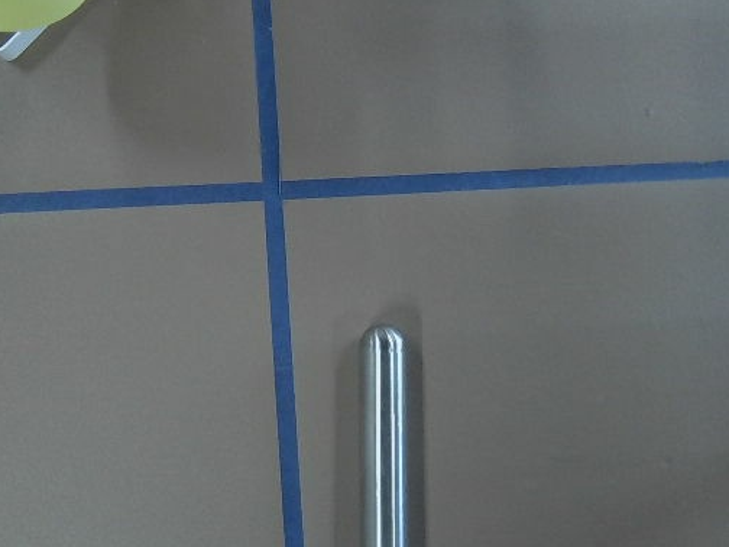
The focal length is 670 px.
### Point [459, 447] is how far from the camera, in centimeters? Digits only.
35.8

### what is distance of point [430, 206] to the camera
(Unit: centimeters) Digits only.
35.9

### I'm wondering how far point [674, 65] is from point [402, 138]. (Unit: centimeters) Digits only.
15.5

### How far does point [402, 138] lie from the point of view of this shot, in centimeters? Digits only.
35.8

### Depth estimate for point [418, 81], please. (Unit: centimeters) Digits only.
36.0

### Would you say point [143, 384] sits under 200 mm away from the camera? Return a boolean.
False

